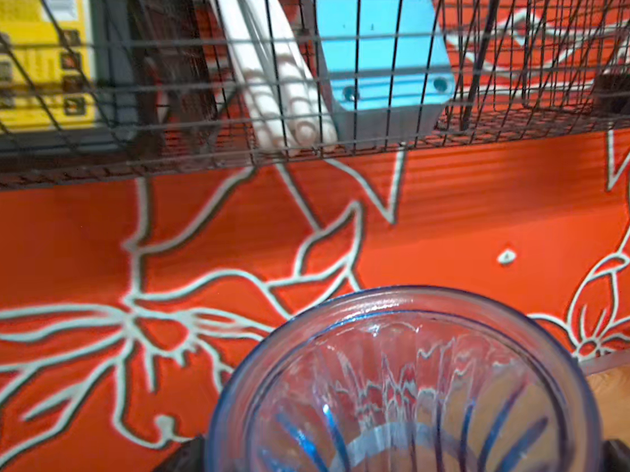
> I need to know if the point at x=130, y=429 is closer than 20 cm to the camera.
no
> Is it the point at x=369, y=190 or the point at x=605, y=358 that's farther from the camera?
the point at x=605, y=358
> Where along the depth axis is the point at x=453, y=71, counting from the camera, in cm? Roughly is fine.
14 cm
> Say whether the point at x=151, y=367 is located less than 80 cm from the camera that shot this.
yes
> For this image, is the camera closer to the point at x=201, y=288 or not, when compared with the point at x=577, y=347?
yes
